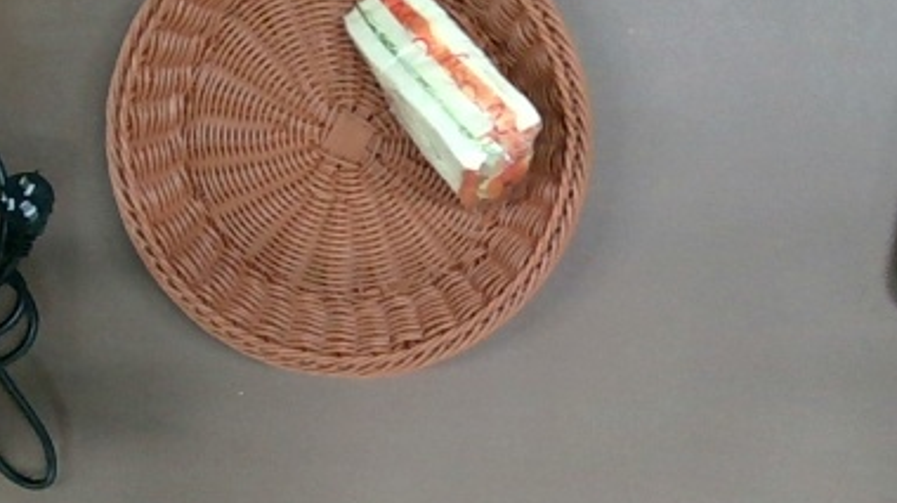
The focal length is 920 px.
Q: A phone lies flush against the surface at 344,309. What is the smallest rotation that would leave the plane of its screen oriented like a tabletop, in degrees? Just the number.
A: 35
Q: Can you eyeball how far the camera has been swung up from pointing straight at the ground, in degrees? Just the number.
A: 11
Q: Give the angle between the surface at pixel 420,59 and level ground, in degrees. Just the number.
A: 36
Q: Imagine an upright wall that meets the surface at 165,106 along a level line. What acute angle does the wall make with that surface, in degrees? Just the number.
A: 41
